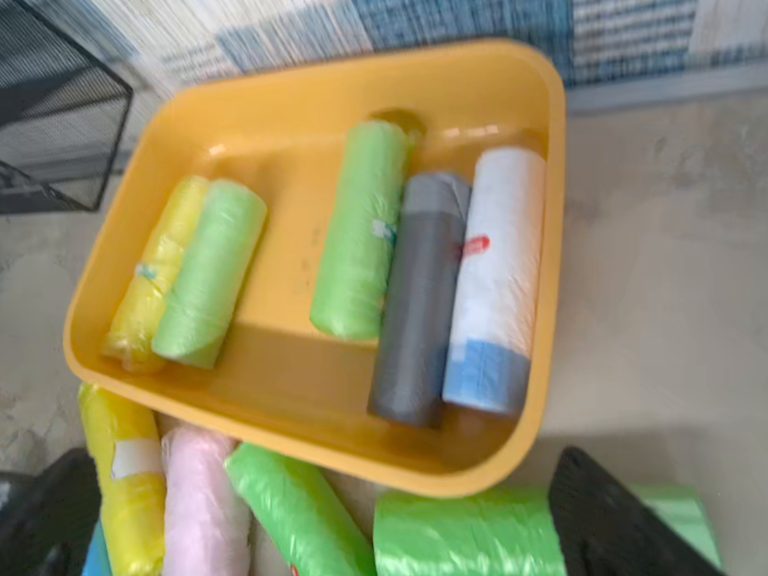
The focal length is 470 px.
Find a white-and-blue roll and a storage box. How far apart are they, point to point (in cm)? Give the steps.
White-and-blue roll: at (496, 271), depth ≈ 26.3 cm
Storage box: at (300, 127), depth ≈ 41.5 cm
Offset in the image plane ≈ 15.8 cm
Depth offset = 41.5 − 26.3 = 15.2 cm
Distance = √(offset in the image plane² + depth offset²) = √(15.8² + 15.2²) = 21.9 cm
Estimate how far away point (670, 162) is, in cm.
28.9
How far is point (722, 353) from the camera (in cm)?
24.1
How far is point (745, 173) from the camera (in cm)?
27.0
